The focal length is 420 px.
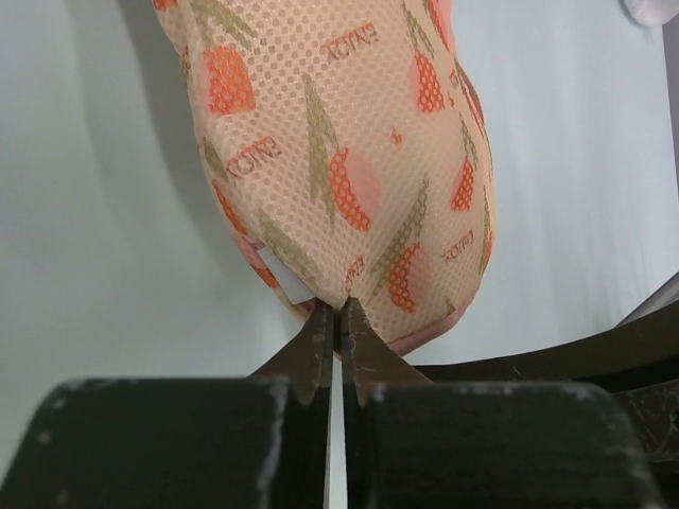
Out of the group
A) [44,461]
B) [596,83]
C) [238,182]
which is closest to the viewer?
[44,461]

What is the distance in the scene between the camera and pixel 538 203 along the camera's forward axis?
0.326 m

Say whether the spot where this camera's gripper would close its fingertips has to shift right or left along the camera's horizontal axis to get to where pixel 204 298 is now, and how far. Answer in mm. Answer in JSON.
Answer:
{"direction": "left", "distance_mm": 56}

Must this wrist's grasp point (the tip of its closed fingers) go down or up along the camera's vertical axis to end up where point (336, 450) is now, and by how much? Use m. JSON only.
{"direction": "down", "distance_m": 0.021}

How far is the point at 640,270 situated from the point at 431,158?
1.376 ft

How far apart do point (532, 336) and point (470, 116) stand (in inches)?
8.30

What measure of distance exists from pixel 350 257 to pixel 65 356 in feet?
0.355

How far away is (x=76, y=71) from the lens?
14.9cm

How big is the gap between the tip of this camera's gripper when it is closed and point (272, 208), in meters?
0.045

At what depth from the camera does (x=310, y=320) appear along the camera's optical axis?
0.118 m

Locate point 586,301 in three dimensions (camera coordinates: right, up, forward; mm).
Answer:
(223, -38, 377)

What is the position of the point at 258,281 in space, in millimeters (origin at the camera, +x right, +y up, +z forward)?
(-38, -10, 190)

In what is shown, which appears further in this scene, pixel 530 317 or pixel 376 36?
pixel 530 317

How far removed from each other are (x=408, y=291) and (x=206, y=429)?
0.133m

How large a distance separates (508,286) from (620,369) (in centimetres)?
18.0

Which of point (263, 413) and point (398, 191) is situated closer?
point (263, 413)

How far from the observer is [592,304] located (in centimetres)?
38.4

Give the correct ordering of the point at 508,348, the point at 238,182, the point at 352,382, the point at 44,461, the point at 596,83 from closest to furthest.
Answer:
the point at 44,461 < the point at 352,382 < the point at 238,182 < the point at 508,348 < the point at 596,83

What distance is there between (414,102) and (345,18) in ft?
0.126

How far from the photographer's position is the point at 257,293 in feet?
0.621

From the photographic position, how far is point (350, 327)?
0.112 metres

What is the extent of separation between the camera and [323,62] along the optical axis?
0.454 feet

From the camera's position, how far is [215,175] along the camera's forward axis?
12.5 centimetres

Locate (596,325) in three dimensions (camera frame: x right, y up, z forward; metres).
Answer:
(0.242, -0.062, 0.392)

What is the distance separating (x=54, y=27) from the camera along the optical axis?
0.146m

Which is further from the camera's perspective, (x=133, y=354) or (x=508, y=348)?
(x=508, y=348)

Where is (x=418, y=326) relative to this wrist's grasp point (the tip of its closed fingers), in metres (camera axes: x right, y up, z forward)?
(0.032, -0.009, 0.015)
